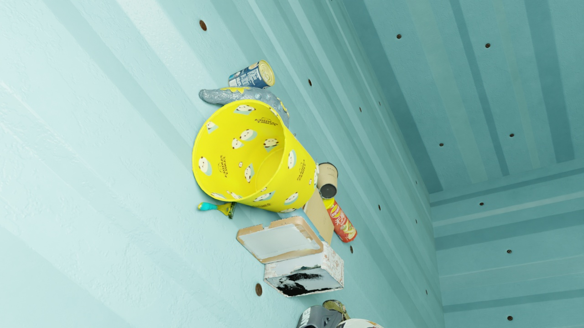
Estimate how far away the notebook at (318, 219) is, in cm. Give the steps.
Edge pixels: (309, 199), (331, 243)
Physical span across the line of sight ≈ 15.2 cm
Span in pixels = √((331 - 309)² + (243 - 199)²) = 49 px
Focal length ≈ 420 px
Distance = focal length × physical span / span in pixels = 420 × 15.2 / 49 = 130.3 cm
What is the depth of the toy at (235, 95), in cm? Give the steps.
Edge pixels: (200, 90), (289, 116)
Physical span across the line of sight ≈ 24.7 cm
Span in pixels = √((289 - 200)² + (116 - 90)²) = 93 px
Distance = focal length × physical span / span in pixels = 420 × 24.7 / 93 = 111.5 cm
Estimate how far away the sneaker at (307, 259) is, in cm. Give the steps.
Edge pixels: (294, 259), (323, 249)
Physical span across the line of sight ≈ 8.8 cm
Span in pixels = √((323 - 294)² + (259 - 249)²) = 31 px
Distance = focal length × physical span / span in pixels = 420 × 8.8 / 31 = 119.2 cm
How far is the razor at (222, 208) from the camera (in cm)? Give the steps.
Edge pixels: (198, 205), (234, 211)
Physical span across the line of sight ≈ 8.1 cm
Span in pixels = √((234 - 198)² + (211 - 205)²) = 36 px
Distance = focal length × physical span / span in pixels = 420 × 8.1 / 36 = 94.5 cm
